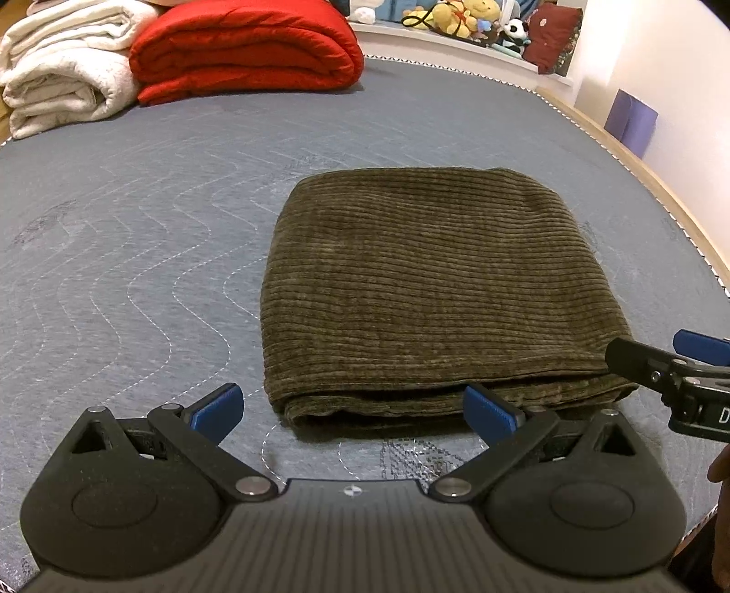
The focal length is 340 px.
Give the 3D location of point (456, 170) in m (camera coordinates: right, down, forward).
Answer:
(0.088, -0.123, 0.276)

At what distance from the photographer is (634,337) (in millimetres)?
294

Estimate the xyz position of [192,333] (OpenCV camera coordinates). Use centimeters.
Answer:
(-12.0, 1.8, 22.4)

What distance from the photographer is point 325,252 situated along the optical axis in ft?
0.68

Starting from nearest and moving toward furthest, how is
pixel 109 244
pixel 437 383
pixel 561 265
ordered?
1. pixel 437 383
2. pixel 561 265
3. pixel 109 244

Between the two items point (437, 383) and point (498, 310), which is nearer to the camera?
point (437, 383)

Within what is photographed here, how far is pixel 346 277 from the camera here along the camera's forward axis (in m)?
0.20

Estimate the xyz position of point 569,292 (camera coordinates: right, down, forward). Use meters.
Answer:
(0.164, -0.013, 0.226)

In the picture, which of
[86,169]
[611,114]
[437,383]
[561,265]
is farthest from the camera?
[611,114]

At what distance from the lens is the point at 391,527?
50 mm

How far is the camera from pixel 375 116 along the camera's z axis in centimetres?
59.2

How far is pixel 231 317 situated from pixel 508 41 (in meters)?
1.65

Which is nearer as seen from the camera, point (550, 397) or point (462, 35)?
point (550, 397)

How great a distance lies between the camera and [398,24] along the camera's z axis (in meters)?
1.15

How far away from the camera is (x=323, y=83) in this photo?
26.10 inches

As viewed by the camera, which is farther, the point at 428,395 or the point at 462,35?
the point at 462,35

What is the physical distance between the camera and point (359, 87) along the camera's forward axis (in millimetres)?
728

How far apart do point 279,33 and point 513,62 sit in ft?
3.37

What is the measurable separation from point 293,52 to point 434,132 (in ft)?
1.24

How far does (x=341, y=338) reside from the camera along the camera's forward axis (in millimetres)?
171

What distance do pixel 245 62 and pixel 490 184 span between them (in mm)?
675

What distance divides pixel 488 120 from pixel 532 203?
0.55m

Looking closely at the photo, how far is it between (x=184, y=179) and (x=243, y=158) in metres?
0.09
